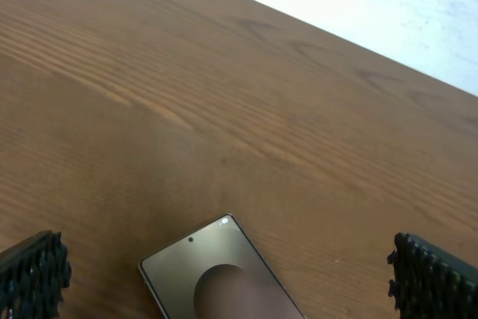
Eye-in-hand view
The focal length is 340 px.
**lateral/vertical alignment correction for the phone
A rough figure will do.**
0.02 metres to the left and 0.11 metres down

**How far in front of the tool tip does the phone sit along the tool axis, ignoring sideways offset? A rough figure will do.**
0.09 metres

